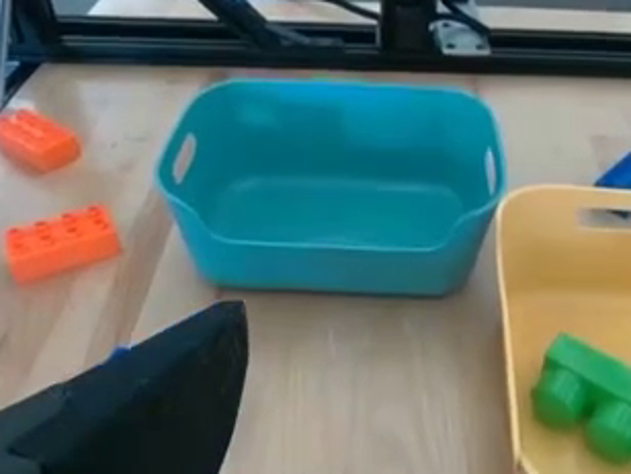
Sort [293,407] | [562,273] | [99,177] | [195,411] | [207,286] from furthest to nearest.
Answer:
[99,177] > [207,286] > [562,273] > [293,407] > [195,411]

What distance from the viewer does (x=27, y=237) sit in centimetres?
43.6

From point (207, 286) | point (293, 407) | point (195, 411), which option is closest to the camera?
point (195, 411)

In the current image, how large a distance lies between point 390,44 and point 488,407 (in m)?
0.407

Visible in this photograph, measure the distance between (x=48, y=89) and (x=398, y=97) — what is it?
1.138 ft

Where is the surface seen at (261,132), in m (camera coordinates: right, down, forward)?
(-0.037, -0.075, 0.479)

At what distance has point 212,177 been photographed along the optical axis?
46.5 cm

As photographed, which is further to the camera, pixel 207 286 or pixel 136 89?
pixel 136 89

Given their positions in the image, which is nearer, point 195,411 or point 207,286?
point 195,411

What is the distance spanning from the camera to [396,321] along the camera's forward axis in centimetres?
39.1

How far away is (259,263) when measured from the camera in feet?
1.277

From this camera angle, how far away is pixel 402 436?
0.332 metres

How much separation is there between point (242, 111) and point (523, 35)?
1.141 feet

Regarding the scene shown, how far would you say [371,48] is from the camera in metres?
0.645

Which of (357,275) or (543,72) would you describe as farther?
(543,72)

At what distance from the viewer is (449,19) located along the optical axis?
0.632 m

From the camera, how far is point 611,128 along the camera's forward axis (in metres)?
0.554

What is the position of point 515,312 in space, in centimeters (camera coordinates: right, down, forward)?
(11.9, 4.5, 38.3)

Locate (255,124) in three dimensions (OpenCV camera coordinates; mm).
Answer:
(-41, -80, 476)

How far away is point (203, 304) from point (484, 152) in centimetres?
20.2

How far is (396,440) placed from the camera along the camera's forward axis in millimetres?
330

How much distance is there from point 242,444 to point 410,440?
8.2 cm

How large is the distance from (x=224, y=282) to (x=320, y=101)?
0.145 m
